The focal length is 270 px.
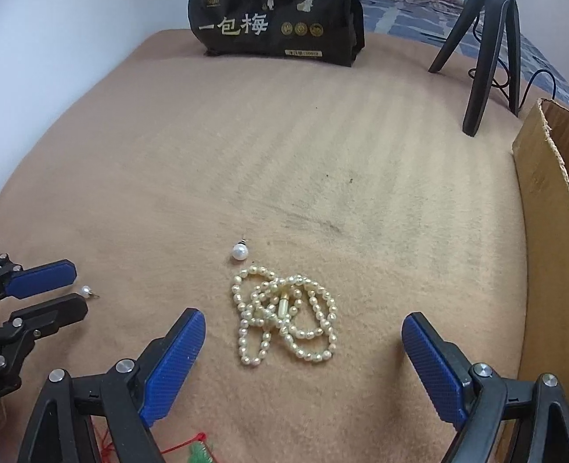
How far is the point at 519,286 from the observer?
11.3cm

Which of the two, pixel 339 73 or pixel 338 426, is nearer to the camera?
pixel 338 426

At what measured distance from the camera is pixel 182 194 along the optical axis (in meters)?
0.178

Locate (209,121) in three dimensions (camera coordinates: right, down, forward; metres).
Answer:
(-0.069, -0.099, 0.224)

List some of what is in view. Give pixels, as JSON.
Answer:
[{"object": "pearl necklace", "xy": [284, 315]}]

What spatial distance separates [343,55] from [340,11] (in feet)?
0.185

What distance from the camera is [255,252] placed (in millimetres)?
148

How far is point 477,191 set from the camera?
0.504 ft

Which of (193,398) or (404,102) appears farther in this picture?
(404,102)

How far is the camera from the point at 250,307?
0.418 feet

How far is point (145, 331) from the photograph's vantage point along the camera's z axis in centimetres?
12.9

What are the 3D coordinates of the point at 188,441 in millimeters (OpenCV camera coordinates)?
(-49, 102, 96)

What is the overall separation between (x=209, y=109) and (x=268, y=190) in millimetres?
130

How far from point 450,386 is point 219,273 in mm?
121

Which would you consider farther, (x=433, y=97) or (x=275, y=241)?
(x=433, y=97)

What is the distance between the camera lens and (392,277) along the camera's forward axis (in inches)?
5.13

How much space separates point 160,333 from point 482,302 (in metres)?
0.177

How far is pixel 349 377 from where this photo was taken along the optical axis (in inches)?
4.24
